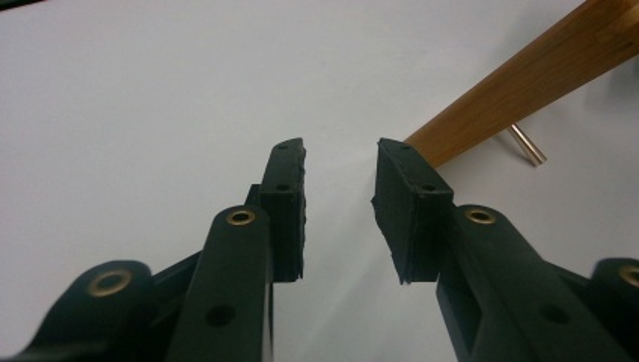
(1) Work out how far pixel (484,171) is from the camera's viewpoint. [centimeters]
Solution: Depth: 20.6 cm.
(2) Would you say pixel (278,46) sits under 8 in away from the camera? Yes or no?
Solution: No
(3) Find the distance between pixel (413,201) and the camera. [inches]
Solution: About 3.2 in from the camera.
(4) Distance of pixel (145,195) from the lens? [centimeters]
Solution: Depth: 17.3 cm.
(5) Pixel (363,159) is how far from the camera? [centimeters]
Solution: 20.5 cm from the camera.
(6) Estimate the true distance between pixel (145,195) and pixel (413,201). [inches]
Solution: About 5.8 in apart.
